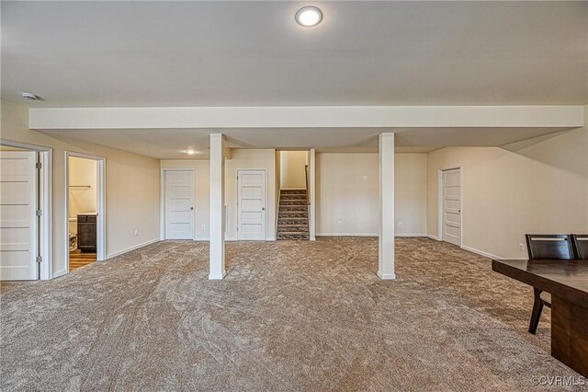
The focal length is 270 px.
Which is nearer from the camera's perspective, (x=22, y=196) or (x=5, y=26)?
(x=5, y=26)

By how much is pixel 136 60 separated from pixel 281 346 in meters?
2.72

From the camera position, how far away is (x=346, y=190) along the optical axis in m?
8.07

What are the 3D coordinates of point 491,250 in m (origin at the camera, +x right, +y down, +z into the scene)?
(3.84, 1.07, 5.33)

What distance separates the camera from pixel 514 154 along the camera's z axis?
15.6ft

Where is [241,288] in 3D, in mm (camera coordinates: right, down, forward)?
(-708, 1237, 3662)

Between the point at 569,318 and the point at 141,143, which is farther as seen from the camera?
the point at 141,143

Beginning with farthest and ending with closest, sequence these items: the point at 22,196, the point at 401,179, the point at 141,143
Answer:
the point at 401,179 → the point at 141,143 → the point at 22,196

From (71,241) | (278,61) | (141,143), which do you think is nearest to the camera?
(278,61)

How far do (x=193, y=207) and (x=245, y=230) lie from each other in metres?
1.62

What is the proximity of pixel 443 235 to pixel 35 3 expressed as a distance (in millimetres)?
8120

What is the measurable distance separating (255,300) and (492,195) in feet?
16.1

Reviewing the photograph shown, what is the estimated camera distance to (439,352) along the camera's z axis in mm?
2164

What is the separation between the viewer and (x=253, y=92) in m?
3.13

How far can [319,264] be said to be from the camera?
193 inches

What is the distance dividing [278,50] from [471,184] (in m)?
5.51

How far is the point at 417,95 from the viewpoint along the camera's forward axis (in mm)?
3238

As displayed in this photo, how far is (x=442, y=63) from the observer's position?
244 cm

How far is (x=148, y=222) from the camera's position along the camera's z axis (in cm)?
688

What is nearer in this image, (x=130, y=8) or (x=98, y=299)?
(x=130, y=8)

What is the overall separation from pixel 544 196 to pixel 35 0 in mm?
6043

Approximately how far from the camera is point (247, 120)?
12.1 feet

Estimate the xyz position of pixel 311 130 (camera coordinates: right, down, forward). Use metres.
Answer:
(0.25, -0.93, 3.89)
